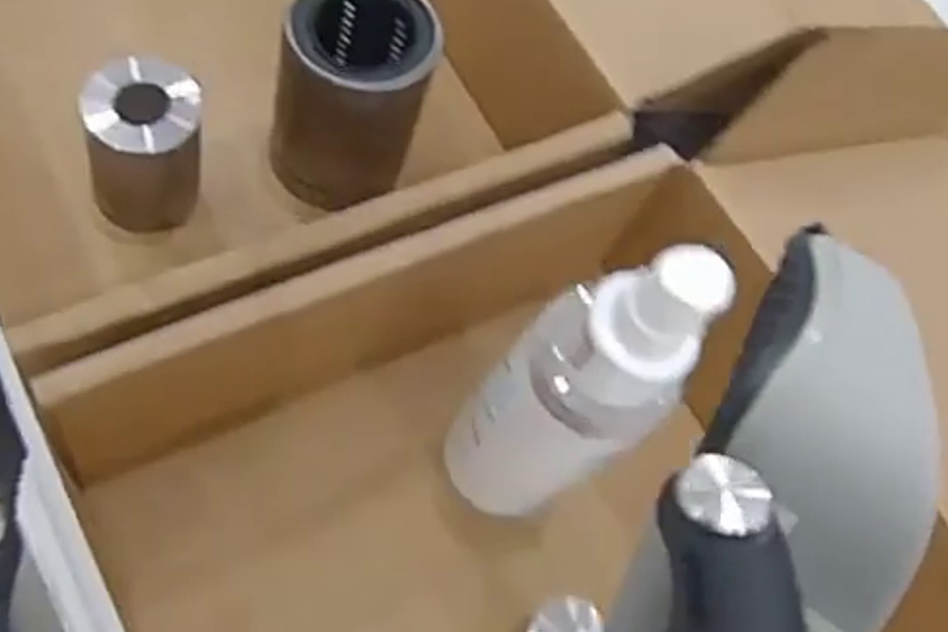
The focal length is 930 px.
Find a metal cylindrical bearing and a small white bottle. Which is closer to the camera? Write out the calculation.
Metal cylindrical bearing: at (362, 43), depth ≈ 32.4 cm
Small white bottle: at (605, 364), depth ≈ 21.1 cm
Depths: 21.1 < 32.4
Answer: small white bottle
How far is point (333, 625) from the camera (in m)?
0.283
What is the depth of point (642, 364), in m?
0.207
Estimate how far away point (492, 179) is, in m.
0.287
